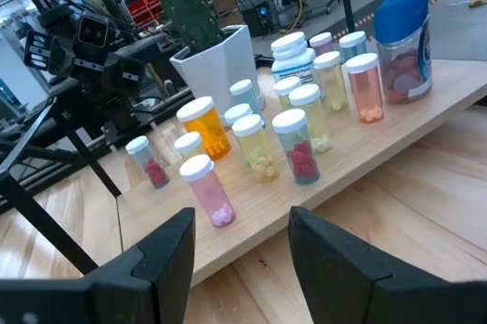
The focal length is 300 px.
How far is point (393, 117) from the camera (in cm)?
30.1
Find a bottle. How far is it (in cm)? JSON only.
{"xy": [401, 32], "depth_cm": 27.3}
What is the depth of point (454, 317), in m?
0.040
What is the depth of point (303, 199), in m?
0.263
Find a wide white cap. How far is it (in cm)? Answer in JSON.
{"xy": [197, 166], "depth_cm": 25.0}
